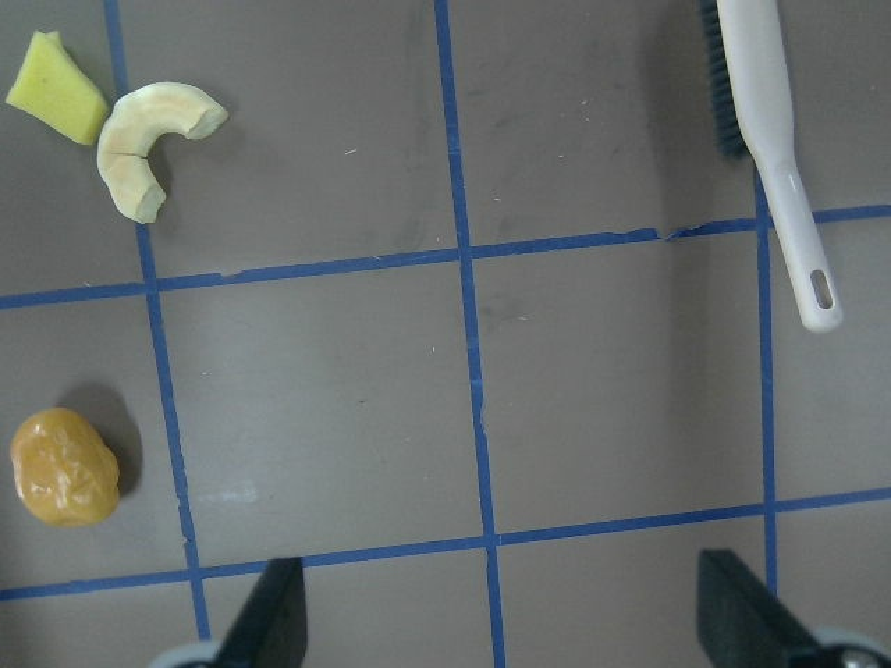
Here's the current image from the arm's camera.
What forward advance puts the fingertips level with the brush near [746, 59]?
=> For the fingertips to be even with the brush near [746, 59], the arm must advance 307 mm.
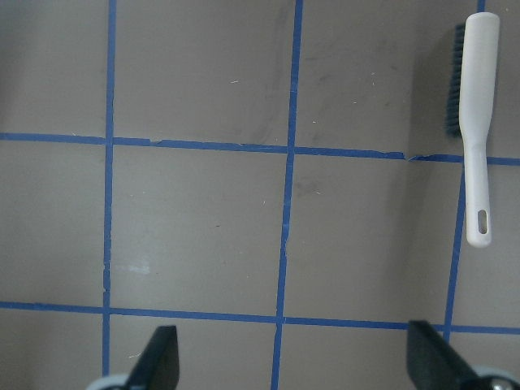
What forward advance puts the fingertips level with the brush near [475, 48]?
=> For the fingertips to be even with the brush near [475, 48], the arm must advance 302 mm.
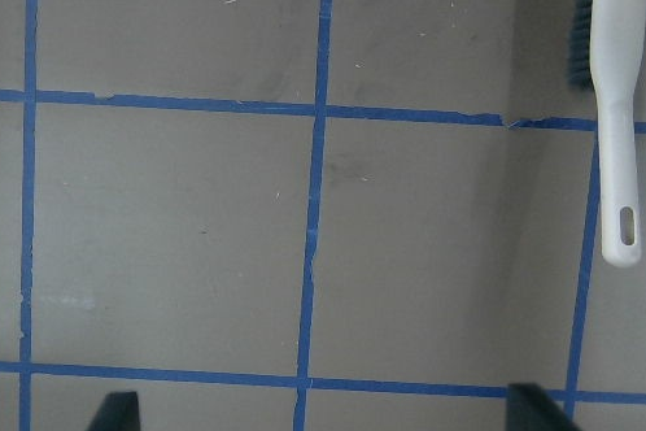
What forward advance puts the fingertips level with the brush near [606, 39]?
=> For the fingertips to be even with the brush near [606, 39], the arm must advance 305 mm.
